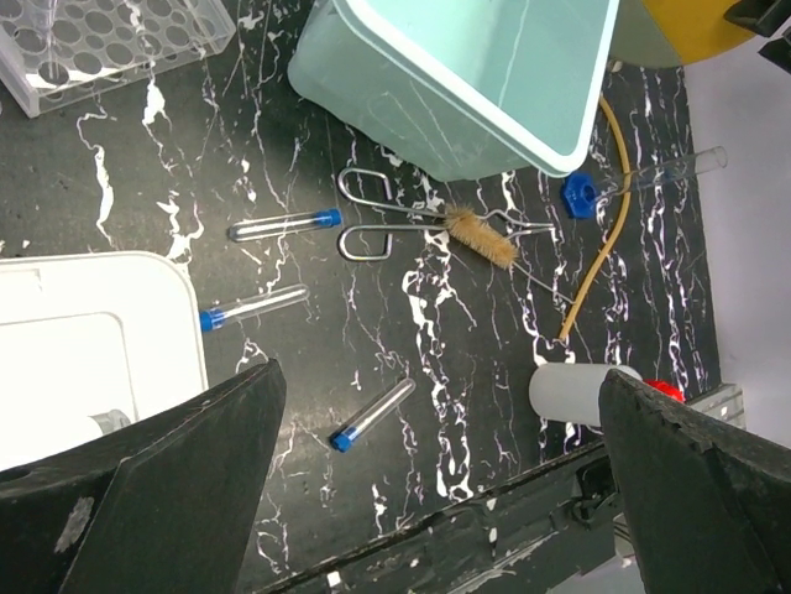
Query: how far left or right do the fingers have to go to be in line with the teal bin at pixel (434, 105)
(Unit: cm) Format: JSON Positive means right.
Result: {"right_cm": -0.5}
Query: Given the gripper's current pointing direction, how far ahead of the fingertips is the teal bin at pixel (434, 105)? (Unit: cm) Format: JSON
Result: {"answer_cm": 24.3}
